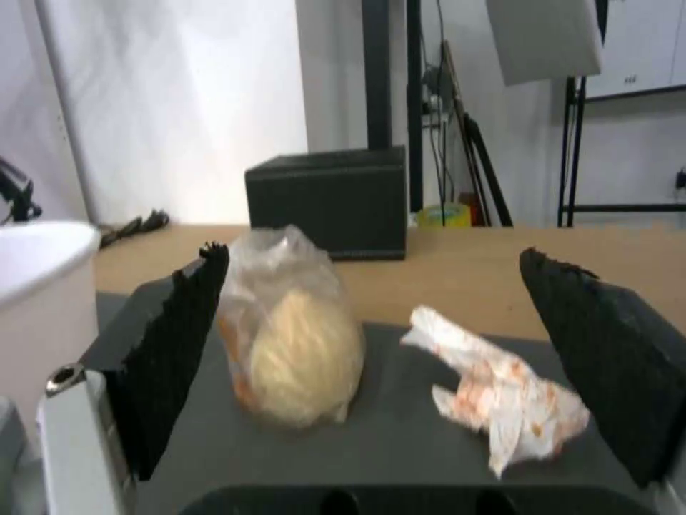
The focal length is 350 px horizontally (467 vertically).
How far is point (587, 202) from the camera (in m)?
2.448
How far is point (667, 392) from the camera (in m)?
0.071
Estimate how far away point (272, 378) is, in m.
0.211
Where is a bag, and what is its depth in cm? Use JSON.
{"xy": [291, 333], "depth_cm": 21.1}
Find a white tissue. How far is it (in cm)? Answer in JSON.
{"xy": [527, 413], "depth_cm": 17.7}
